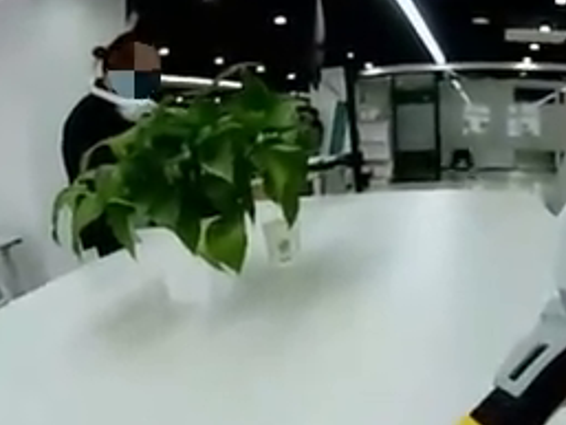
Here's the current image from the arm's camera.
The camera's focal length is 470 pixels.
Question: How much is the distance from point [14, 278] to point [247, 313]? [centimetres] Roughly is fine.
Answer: 263

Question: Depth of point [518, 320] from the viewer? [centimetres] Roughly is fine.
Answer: 47

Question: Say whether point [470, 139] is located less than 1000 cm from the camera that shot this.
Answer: Yes.

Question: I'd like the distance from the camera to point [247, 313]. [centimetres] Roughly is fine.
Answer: 62

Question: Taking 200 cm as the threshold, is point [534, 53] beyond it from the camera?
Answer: Yes.

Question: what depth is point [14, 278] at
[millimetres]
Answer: 2616

